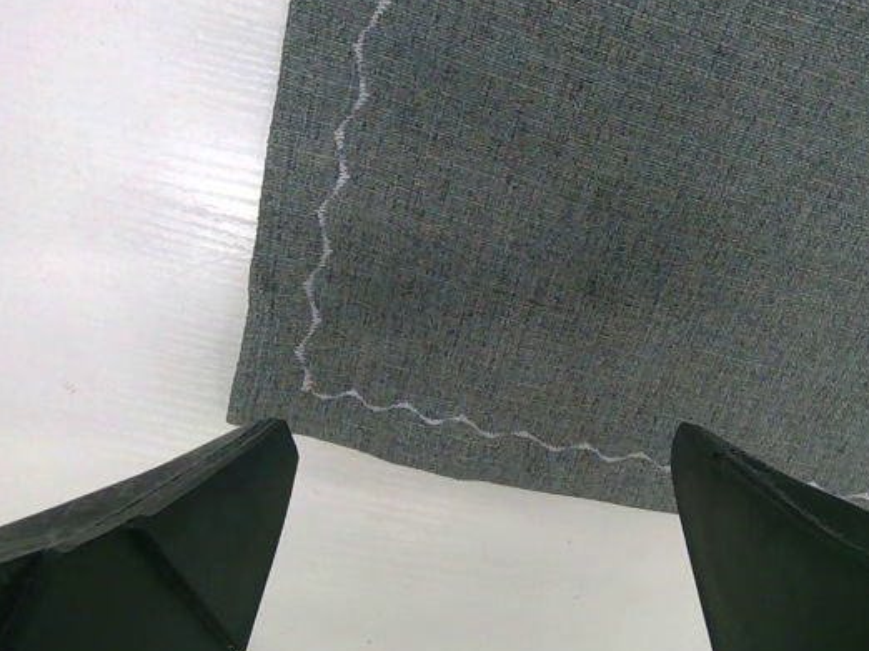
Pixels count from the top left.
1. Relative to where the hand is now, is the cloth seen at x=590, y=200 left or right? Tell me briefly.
Easy: right.
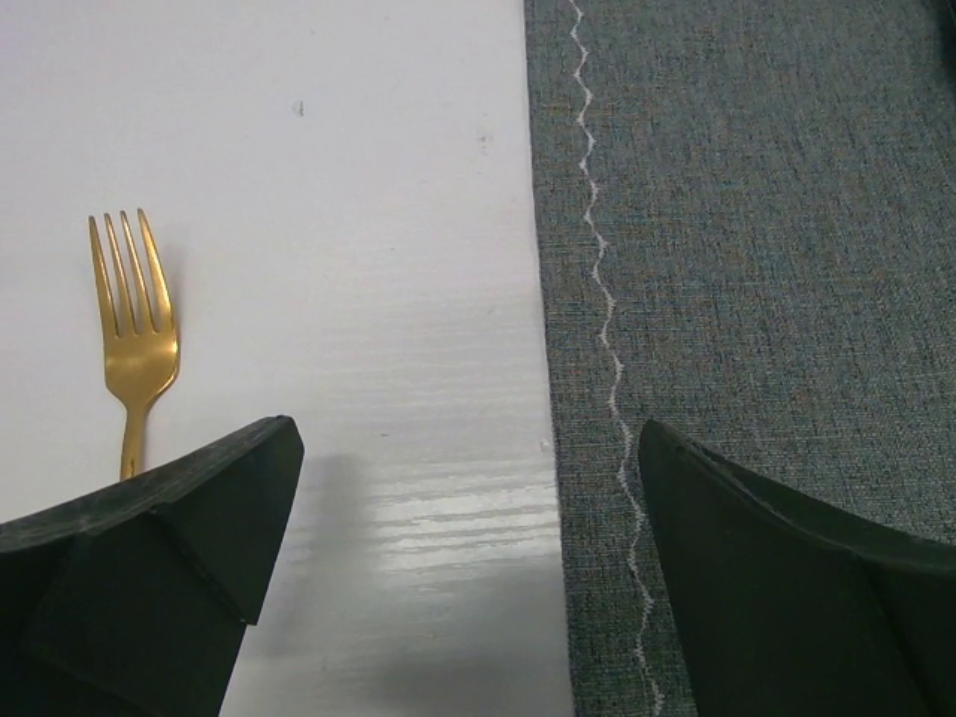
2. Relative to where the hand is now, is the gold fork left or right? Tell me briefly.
Easy: left.
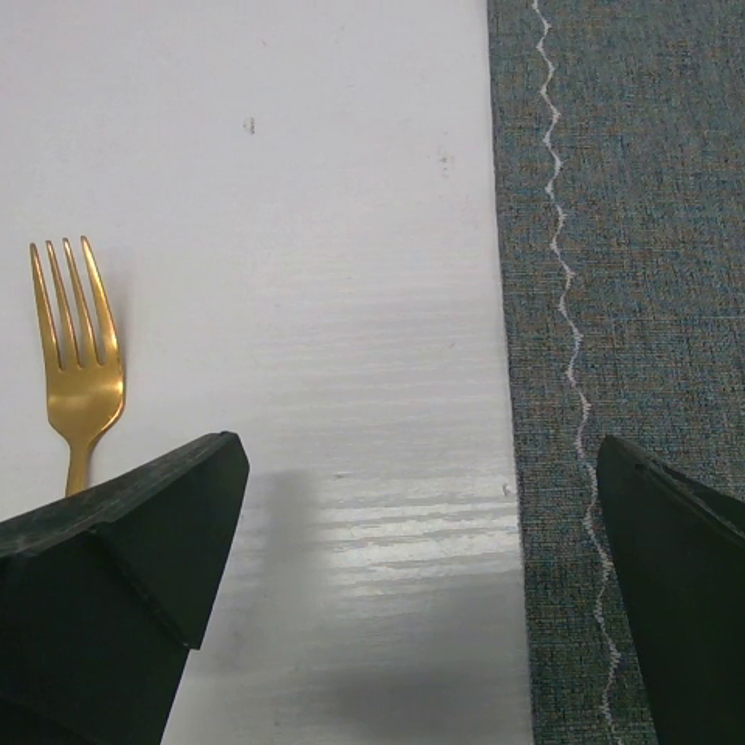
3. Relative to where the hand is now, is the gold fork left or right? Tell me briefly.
Easy: left.
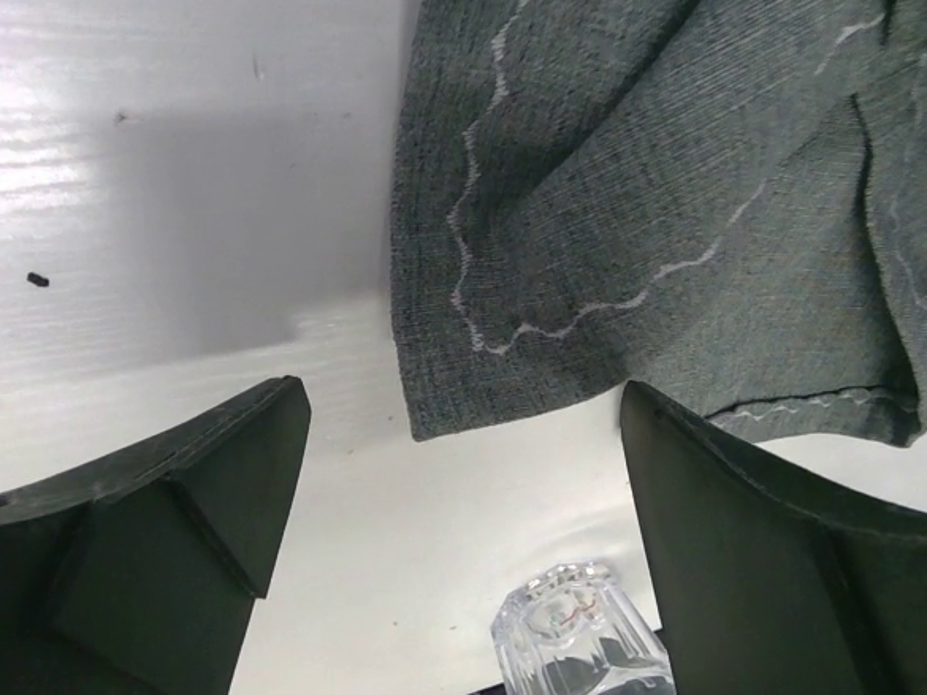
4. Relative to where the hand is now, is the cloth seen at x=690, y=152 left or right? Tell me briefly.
Easy: right.
